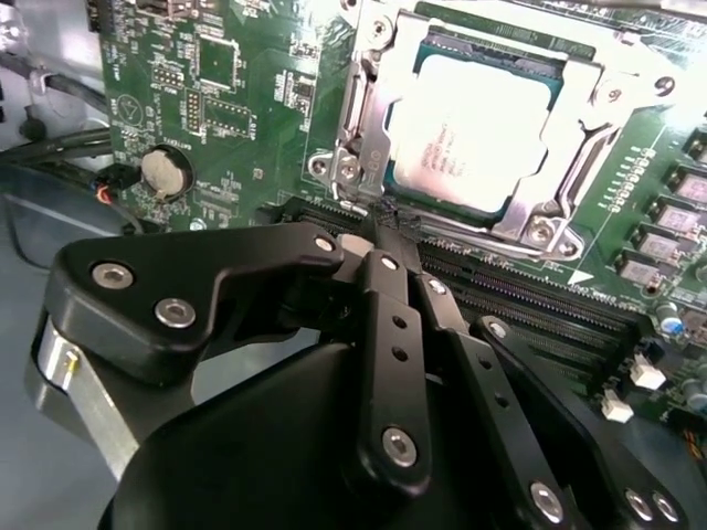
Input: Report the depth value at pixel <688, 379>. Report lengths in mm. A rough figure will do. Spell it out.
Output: One hundred sixty-five millimetres
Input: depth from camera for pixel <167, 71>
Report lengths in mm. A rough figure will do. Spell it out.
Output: One hundred sixty-five millimetres
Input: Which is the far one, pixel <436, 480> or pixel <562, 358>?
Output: Pixel <562, 358>
